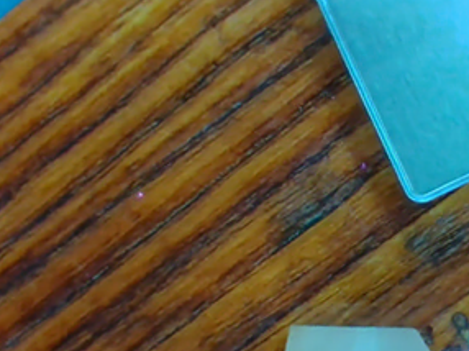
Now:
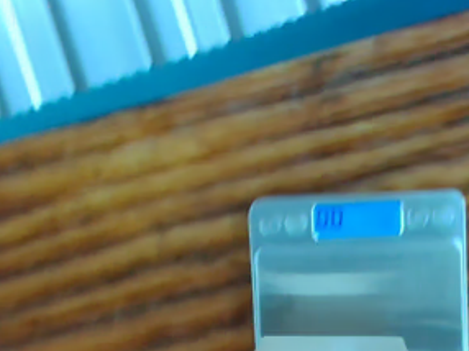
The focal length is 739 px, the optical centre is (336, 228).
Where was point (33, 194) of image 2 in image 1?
[73, 40]
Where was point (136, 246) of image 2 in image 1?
[198, 51]
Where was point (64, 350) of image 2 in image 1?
[170, 190]
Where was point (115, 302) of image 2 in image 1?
[201, 119]
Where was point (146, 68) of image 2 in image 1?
out of view
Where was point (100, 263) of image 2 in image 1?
[169, 84]
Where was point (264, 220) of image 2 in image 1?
out of view
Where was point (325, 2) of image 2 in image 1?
out of view
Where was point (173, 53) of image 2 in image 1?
out of view
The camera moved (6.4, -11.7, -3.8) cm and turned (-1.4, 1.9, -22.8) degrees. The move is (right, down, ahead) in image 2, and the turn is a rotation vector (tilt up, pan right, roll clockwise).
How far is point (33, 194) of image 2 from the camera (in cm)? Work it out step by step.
Match in image 1: (73, 40)
Lens distortion: small
Corrected for the turn = (73, 40) rotated by (1.4, -1.9, 22.8) degrees = (143, -75)
Disparity in y = -75 - 194 = -269 px
Pixels from centre = -75 - 228 = -303 px
Depth = (focal length · move down - pixels from centre · move ahead) / disparity = (739 · (-11.7) - (-303) · (-3.8)) / (-269) = (-8646.3 - 1151.4) / (-269) = -9797.7 / (-269) = 36.4 cm
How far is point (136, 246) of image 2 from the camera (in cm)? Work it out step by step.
Match in image 1: (198, 51)
Lens distortion: small
Corrected for the turn = (198, 51) rotated by (1.4, -1.9, 22.8) degrees = (256, -14)
Disparity in y = -14 - 246 = -260 px
Pixels from centre = -14 - 228 = -242 px
Depth = (focal length · move down - pixels from centre · move ahead) / disparity = (739 · (-11.7) - (-242) · (-3.8)) / (-260) = (-8646.3 - 919.6) / (-260) = -9565.9 / (-260) = 36.8 cm
